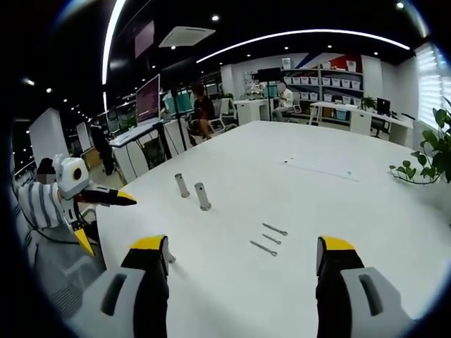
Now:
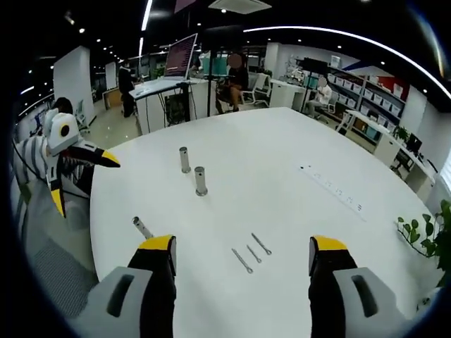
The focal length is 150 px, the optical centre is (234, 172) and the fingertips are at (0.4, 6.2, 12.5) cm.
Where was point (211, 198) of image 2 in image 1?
[216, 209]
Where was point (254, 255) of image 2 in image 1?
[272, 239]
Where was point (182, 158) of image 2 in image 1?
[179, 184]
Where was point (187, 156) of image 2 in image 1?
[183, 181]
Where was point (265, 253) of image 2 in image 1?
[282, 235]
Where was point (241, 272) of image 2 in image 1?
[265, 256]
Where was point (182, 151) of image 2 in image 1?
[177, 177]
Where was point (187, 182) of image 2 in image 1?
[189, 203]
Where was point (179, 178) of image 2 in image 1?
[181, 202]
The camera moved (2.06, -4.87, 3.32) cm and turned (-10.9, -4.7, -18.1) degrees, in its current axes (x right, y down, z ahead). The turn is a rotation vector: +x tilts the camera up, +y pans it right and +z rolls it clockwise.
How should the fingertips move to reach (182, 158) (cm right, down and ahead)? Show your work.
Same point in image 1: (179, 184)
Lens distortion: small
Without the rotation = (179, 184) rotated by (10.9, 4.7, 18.1) degrees = (195, 140)
Disparity in y = 140 - 158 = -18 px
Pixels from centre = 140 - 172 = -32 px
Depth = (focal length * move down - pixels from centre * move ahead) / disparity = (150 * (-4.87) - (-32) * 3.32) / (-18) = (-730.5 - (-106.24)) / (-18) = -624.26 / (-18) = 34.7 cm
Right of the camera ≈ -12.8 cm
Down from the camera ≈ -3.3 cm
Offset = (right, down, depth) - fingertips = (-12.8, -3.3, 34.7) - (0.4, 6.2, 12.5) = (-13.2, -9.5, 22.2) cm
Would closing now pinch that exact spot? no
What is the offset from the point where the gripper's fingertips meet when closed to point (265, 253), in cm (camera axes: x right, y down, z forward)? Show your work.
Same point in image 1: (282, 235)
Lens distortion: too large to triangulate
Depth ≈ 22.5 cm
Right of the camera ≈ 5.2 cm
Down from the camera ≈ 13.9 cm
Offset = (right, down, depth) - fingertips = (5.2, 13.9, 22.5) - (0.4, 6.2, 12.5) = (4.8, 7.7, 10.0) cm
Would closing now pinch that exact spot? no
